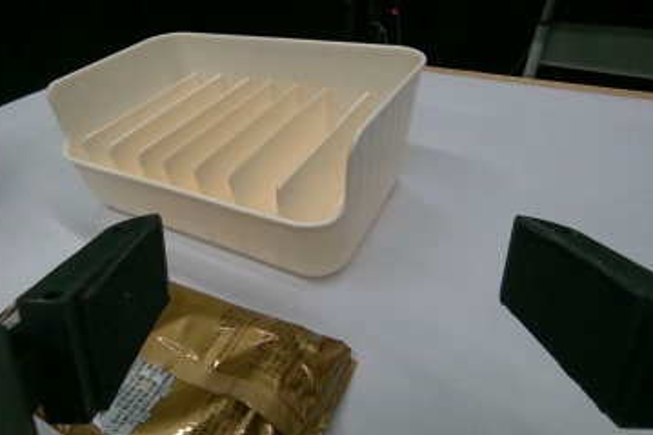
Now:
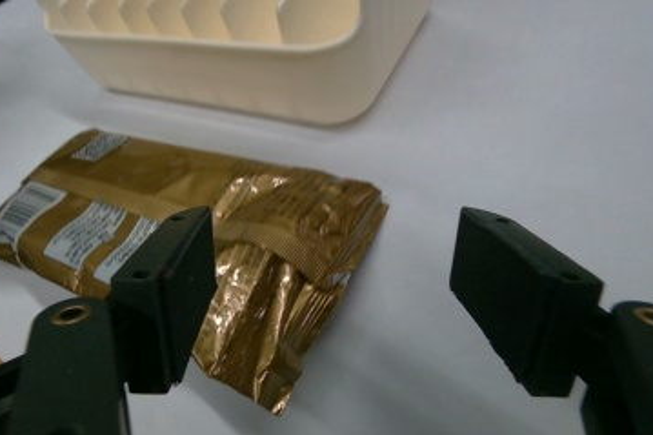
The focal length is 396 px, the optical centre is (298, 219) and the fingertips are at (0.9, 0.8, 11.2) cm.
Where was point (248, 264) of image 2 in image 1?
[232, 419]
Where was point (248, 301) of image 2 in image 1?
out of view
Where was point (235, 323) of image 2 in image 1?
out of view
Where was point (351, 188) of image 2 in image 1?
[326, 346]
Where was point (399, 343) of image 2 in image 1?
out of view
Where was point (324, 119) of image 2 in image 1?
[305, 272]
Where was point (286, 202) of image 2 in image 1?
[270, 360]
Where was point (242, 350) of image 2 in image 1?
out of view
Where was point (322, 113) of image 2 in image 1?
[304, 268]
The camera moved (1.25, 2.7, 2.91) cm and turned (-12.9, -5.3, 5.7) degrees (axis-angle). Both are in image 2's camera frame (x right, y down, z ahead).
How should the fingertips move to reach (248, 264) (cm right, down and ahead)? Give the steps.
Same point in image 1: (232, 419)
Lens distortion: small
Without the rotation = (232, 419) rotated by (12.9, 5.3, -5.7) degrees = (287, 319)
Disparity in y = 319 - 264 = 55 px
Pixels from centre = 319 - 219 = 100 px
Depth = (focal length · move down - pixels from centre · move ahead) / disparity = (396 · 2.7 - 100 · 2.91) / 55 = (1069.2 - 291) / 55 = 778.2 / 55 = 14.1 cm
Right of the camera = (x - centre x) · depth / focal length = (248 - 298) · 14.1 / 396 = -1.8 cm
Down from the camera = (y - centre y) · depth / focal length = (264 - 219) · 14.1 / 396 = 1.6 cm
From the fingertips = (right, down, depth) - fingertips = (-1.8, 1.6, 14.1) - (0.9, 0.8, 11.2) = (-2.7, 0.8, 2.9) cm
Is that point where the fingertips would close? no
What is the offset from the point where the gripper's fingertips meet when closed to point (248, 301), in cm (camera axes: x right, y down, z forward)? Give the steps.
Same point in image 1: out of view, so can't triangulate
Depth by eye ≈ 12.8 cm
Right of the camera = (x - centre x) · depth / focal length = (248 - 298) · 12.8 / 396 = -1.6 cm
Down from the camera = (y - centre y) · depth / focal length = (301 - 219) · 12.8 / 396 = 2.7 cm
From the fingertips = (right, down, depth) - fingertips = (-1.6, 2.7, 12.8) - (0.9, 0.8, 11.2) = (-2.5, 1.9, 1.6) cm
Is that point where the fingertips would close? no
